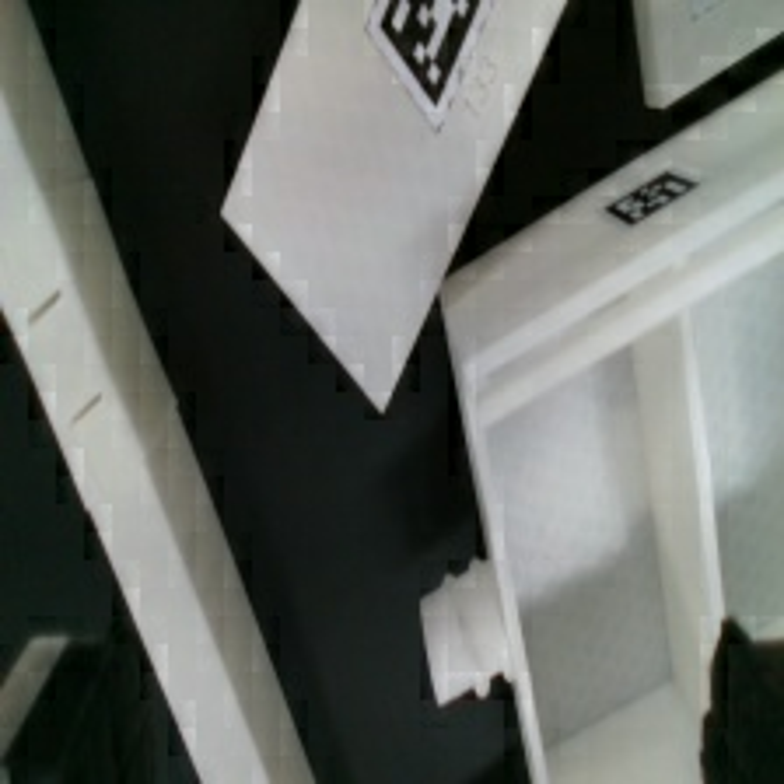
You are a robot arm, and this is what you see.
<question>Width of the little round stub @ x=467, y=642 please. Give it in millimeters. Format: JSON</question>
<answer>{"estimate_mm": 24}</answer>
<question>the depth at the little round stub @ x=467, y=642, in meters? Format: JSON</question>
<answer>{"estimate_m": 0.178}</answer>
